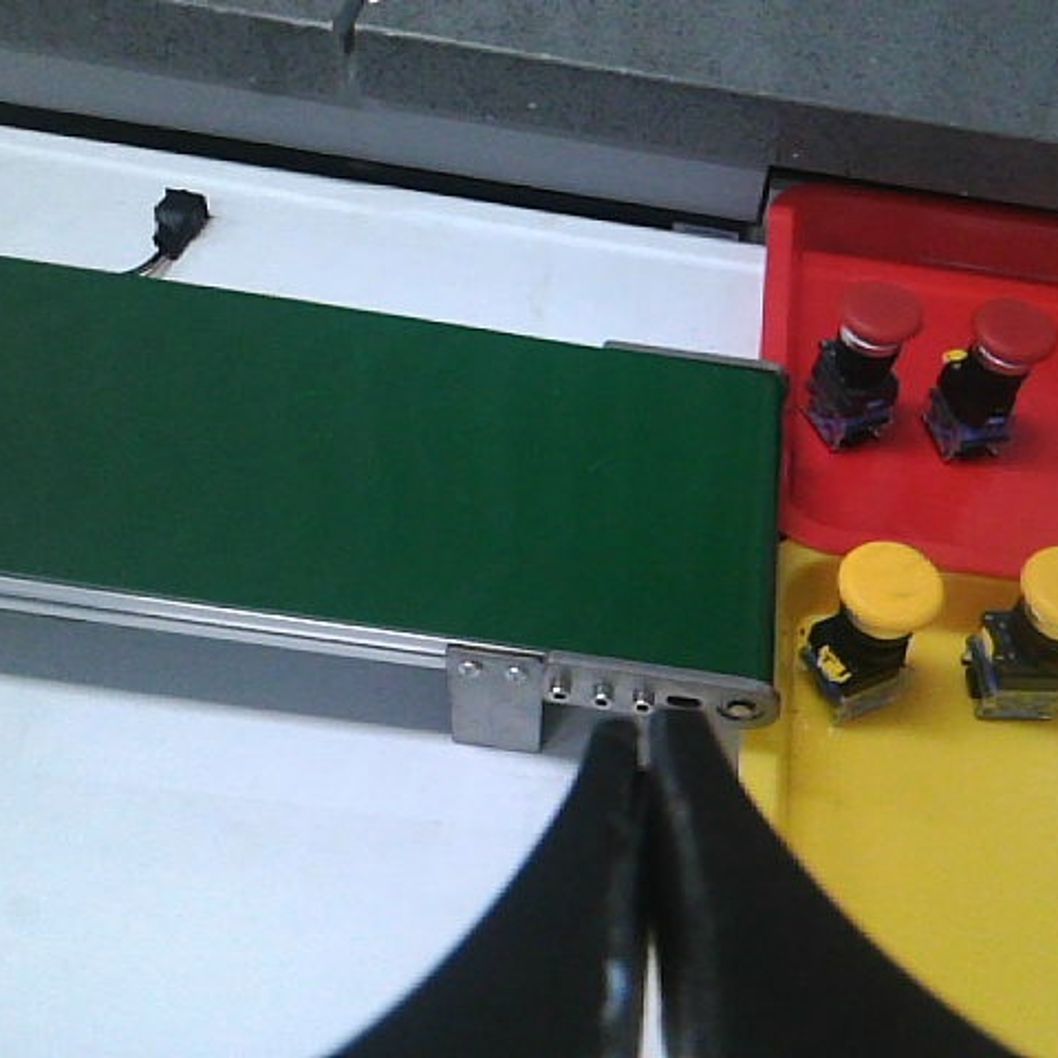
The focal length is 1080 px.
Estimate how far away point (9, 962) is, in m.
0.351
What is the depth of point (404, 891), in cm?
37.8
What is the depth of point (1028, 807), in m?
0.415
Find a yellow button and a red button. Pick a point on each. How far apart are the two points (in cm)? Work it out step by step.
Yellow button: at (887, 583), depth: about 38.3 cm
Red button: at (1015, 331), depth: about 47.0 cm
Gap across the image: about 12.6 cm
Depth gap = 47.0 - 38.3 = 8.7 cm
Straight-line distance = sqrt(gap across the image^2 + depth gap^2) = sqrt(12.6^2 + 8.7^2) = 15.3 cm
